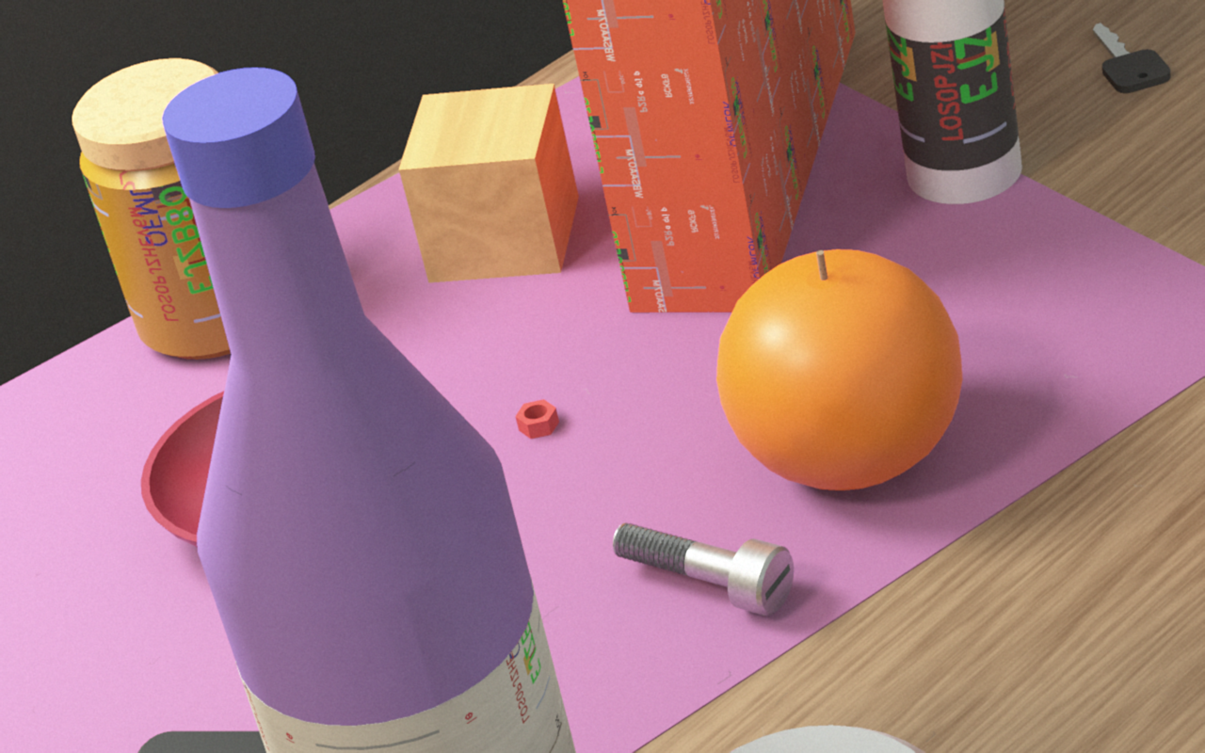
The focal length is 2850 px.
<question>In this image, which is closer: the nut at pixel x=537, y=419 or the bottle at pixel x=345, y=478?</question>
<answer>The bottle.</answer>
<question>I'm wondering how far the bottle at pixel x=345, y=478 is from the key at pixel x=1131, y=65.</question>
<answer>564mm.</answer>
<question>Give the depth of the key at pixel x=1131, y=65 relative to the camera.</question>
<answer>1126mm.</answer>
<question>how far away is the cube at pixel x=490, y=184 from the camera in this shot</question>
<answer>1065mm.</answer>
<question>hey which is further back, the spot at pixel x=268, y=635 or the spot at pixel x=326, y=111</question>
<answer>The spot at pixel x=326, y=111.</answer>
